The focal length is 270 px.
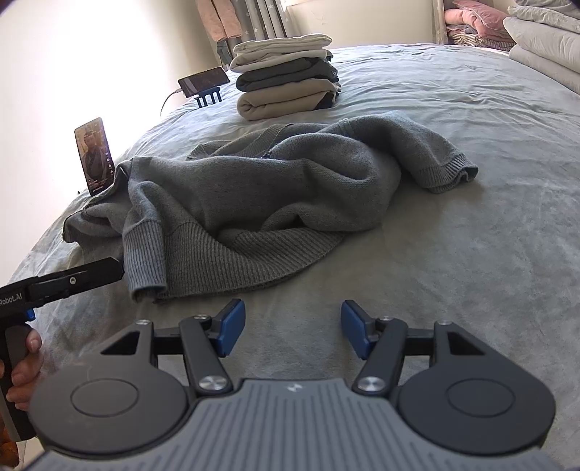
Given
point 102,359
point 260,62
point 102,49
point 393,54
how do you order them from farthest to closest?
point 102,49 > point 393,54 > point 260,62 > point 102,359

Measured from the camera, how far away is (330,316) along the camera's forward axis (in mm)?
160

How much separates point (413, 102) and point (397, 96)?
4.6 centimetres

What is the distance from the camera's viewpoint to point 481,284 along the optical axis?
14.4 centimetres

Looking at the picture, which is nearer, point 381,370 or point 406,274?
point 381,370

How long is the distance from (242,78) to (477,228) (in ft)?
1.522

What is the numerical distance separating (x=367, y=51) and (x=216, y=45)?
5.500ft

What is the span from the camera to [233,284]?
0.614 ft

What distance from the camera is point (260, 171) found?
8.18 inches

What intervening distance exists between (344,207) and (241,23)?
2519 millimetres

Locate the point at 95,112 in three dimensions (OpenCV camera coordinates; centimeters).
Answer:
(-103.7, -67.3, 101.6)

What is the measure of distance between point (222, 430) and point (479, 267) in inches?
7.17

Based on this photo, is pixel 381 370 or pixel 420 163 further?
pixel 420 163

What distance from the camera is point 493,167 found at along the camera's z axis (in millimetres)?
224

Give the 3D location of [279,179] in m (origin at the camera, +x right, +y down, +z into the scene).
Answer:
(-0.010, -0.048, 0.208)

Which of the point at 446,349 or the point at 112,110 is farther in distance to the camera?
the point at 112,110

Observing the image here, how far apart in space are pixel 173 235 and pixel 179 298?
0.174 feet

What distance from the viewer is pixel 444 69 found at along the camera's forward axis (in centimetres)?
57.2

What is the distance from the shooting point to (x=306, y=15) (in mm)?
1757

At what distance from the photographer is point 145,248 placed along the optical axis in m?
0.191

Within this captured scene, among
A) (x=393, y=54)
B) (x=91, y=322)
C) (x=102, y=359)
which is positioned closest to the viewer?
(x=102, y=359)

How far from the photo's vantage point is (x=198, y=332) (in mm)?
83

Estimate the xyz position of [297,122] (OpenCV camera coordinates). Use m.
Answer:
(0.008, -0.197, 0.420)
